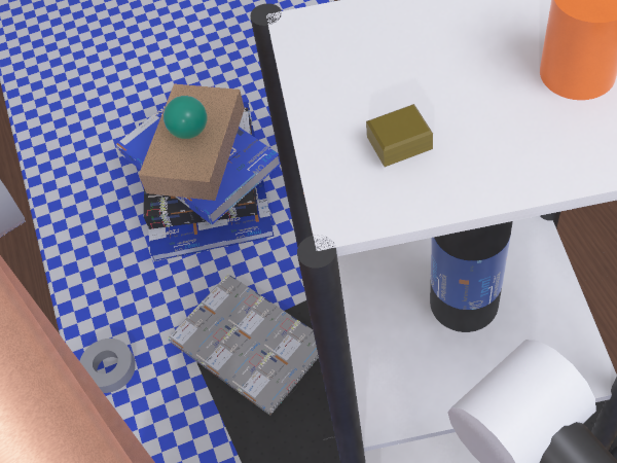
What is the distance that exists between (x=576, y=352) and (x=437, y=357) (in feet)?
0.380

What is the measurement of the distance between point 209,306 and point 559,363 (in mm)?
712

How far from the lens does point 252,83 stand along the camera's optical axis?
134.6cm

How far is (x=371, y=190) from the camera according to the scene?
0.462 meters

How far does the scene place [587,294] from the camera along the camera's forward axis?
176.7 centimetres

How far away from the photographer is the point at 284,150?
0.646 m

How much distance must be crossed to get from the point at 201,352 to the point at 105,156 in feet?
1.240

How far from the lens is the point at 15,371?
247 mm

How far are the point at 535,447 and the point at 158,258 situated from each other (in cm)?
80.5

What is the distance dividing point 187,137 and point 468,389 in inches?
22.48

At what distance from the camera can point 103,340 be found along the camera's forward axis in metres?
1.092

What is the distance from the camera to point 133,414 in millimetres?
1052

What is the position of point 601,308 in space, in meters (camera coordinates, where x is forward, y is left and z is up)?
(1.746, -0.602, -0.158)

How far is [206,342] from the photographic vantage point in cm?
108.6

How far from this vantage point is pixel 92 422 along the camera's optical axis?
263 mm

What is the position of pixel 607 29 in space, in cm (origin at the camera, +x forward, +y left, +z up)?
(43.9, -15.4, 10.4)

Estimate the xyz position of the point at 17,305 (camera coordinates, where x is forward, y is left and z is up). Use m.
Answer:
(0.265, 0.089, -0.023)

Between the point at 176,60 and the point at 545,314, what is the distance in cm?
85.4
